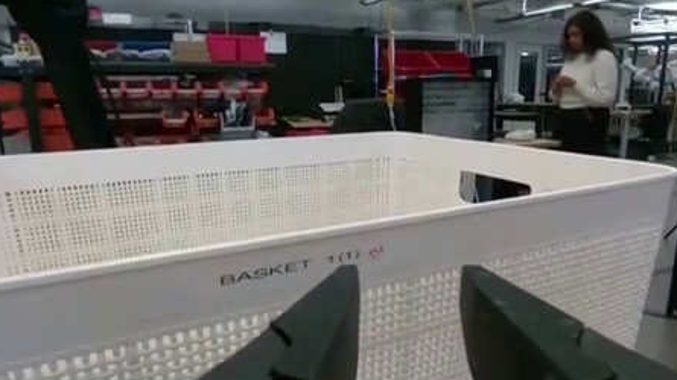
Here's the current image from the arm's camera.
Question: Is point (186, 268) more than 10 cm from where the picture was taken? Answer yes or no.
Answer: Yes

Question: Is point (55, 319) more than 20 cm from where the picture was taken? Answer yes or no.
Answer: No

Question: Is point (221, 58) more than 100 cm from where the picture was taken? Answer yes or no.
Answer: Yes

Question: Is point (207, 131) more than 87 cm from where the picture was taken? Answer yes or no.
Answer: Yes

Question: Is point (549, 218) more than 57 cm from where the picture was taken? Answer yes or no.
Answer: No

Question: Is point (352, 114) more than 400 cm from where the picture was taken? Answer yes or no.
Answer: No

